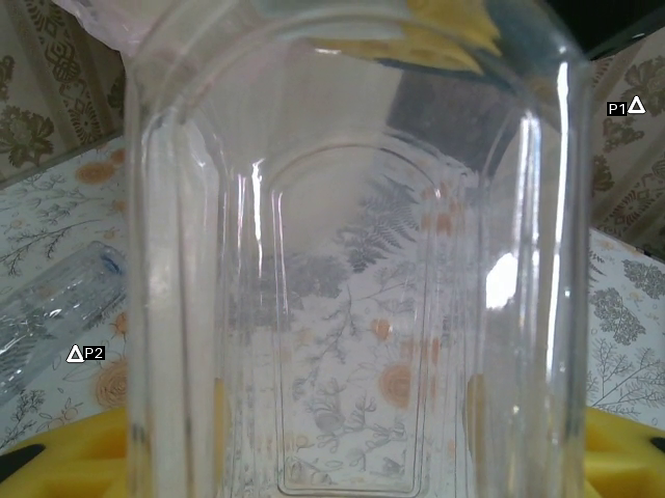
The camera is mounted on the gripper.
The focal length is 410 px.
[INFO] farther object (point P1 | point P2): point P1
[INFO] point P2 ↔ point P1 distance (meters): 0.64
